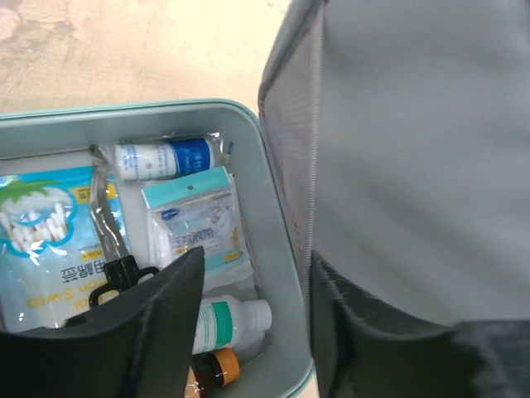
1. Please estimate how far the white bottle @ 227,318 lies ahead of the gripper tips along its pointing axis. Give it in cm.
3.0 centimeters.
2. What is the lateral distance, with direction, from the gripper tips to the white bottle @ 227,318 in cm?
Left 2.9 centimeters.
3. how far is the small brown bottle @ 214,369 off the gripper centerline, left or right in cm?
Left 3.9 centimeters.
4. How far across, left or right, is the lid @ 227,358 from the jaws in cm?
Left 2.9 centimeters.
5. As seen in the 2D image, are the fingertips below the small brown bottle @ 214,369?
No.
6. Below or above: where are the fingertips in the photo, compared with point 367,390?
Above.
